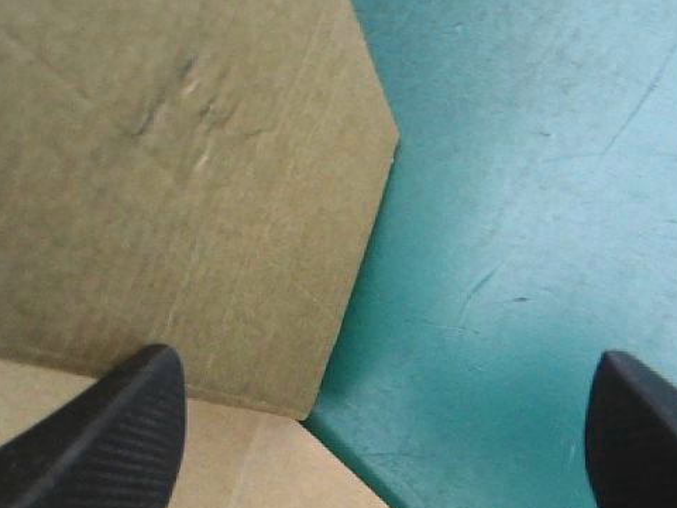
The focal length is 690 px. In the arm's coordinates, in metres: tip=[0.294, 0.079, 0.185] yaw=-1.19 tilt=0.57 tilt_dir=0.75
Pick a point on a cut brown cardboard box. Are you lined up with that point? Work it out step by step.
Cut brown cardboard box: at (161, 130)
Where the gripper would land: (453, 366)
Gap right in the image ≈ -0.032 m
Gap up in the image ≈ 0.042 m
Image right, in the arm's axes = (cos(yaw), sin(yaw)) = (cos(-1.19), sin(-1.19)) = (0.372, -0.928)
Image up, in the arm's axes = (-sin(yaw), cos(yaw)) = (0.928, 0.372)
Move = gap right * image right + gap up * image up = -0.032 * (0.372, -0.928) + 0.042 * (0.928, 0.372) = (0.027, 0.045) m
New position = tip + move = (0.294, 0.079) + (0.027, 0.045) = (0.321, 0.124) m
Distance to move = sqrt(0.027^2 + 0.045^2) = 0.052 m
Lined up (within 0.02 m)? 0.052 >= 0.02, so no
